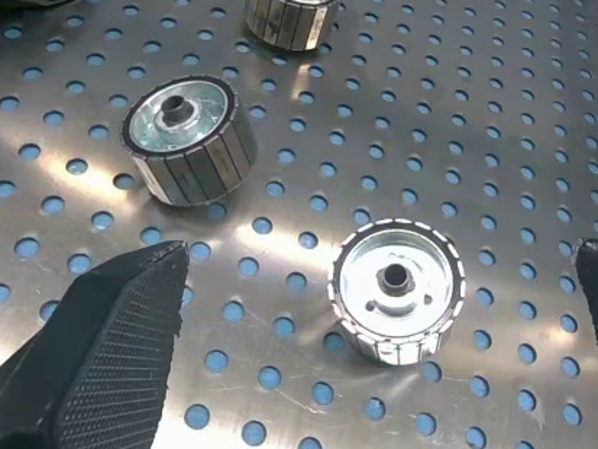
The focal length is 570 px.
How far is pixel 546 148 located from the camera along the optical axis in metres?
0.249

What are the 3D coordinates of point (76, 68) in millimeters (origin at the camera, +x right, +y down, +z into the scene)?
(-83, -58, 211)

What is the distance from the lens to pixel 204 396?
0.162 meters

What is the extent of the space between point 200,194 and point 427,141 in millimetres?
104

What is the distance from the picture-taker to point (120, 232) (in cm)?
18.1

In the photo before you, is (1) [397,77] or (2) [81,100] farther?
(1) [397,77]

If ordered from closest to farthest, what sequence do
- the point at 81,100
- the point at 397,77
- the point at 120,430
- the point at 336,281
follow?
1. the point at 120,430
2. the point at 336,281
3. the point at 81,100
4. the point at 397,77

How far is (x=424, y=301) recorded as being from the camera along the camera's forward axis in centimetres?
16.8

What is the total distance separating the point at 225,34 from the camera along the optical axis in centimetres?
24.1

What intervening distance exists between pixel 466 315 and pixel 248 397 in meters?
0.080

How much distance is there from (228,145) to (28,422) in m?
0.121

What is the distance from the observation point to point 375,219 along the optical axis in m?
0.207

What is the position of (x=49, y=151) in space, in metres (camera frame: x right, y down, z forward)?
(-0.083, -0.025, 0.191)

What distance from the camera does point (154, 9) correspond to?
9.41 inches

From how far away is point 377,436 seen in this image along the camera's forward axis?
168 millimetres

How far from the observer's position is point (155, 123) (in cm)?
17.5

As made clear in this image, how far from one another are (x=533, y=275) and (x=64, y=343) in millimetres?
185

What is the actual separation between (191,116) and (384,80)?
106 mm

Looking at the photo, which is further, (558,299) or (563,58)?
(563,58)

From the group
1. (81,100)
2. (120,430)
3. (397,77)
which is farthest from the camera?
(397,77)

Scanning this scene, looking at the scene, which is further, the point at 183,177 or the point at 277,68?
the point at 277,68

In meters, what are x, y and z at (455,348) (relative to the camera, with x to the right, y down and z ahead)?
(0.051, 0.040, 0.188)

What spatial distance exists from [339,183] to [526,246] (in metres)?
0.076
